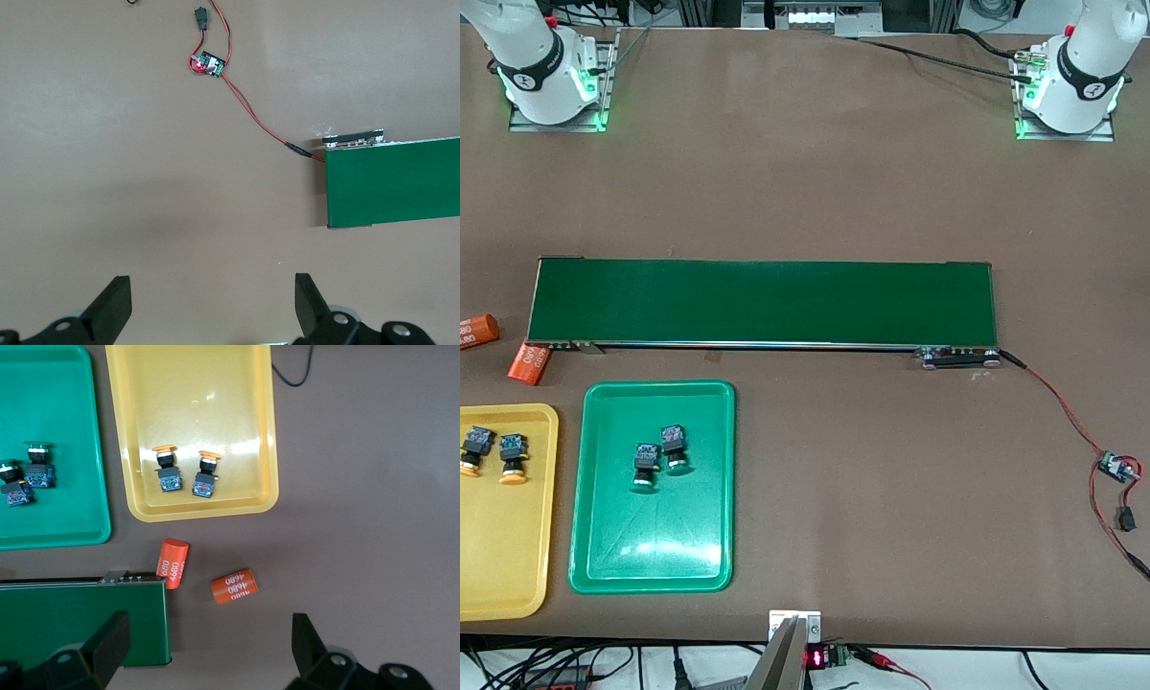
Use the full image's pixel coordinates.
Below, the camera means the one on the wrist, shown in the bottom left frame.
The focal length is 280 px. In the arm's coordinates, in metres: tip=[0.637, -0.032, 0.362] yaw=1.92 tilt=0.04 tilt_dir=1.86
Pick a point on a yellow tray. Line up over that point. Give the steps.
Yellow tray: at (195, 388)
Spot straight below the gripper: (216, 528)
Offset right in the image ~ -0.033 m
Offset up in the image ~ 0.248 m
Image right, in the arm's axes = (cos(yaw), sin(yaw)) = (cos(1.92), sin(1.92)) = (-0.342, 0.940)
Image up, in the arm's axes = (-sin(yaw), cos(yaw)) = (-0.940, -0.342)
Move = offset right * image right + offset up * image up = -0.033 * (-0.342, 0.940) + 0.248 * (-0.940, -0.342) = (-0.222, -0.116) m
Target = tip + move = (0.637, -0.032) + (-0.222, -0.116) = (0.415, -0.148) m
Distance to move = sqrt((-0.222)**2 + (-0.116)**2) = 0.250 m
Lined up before the move (within 0.02 m)? 0.250 >= 0.02, so no
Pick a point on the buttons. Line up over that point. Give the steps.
Buttons: at (166, 469)
Spot straight below the gripper: (216, 528)
Offset right in the image ~ -0.082 m
Offset up in the image ~ 0.107 m
Image right, in the arm's axes = (cos(yaw), sin(yaw)) = (cos(1.92), sin(1.92)) = (-0.342, 0.940)
Image up, in the arm's axes = (-sin(yaw), cos(yaw)) = (-0.940, -0.342)
Move = offset right * image right + offset up * image up = -0.082 * (-0.342, 0.940) + 0.107 * (-0.940, -0.342) = (-0.073, -0.114) m
Target = tip + move = (0.637, -0.032) + (-0.073, -0.114) = (0.564, -0.146) m
Distance to move = sqrt((-0.073)**2 + (-0.114)**2) = 0.135 m
Lined up before the move (within 0.02 m)? 0.135 >= 0.02, so no
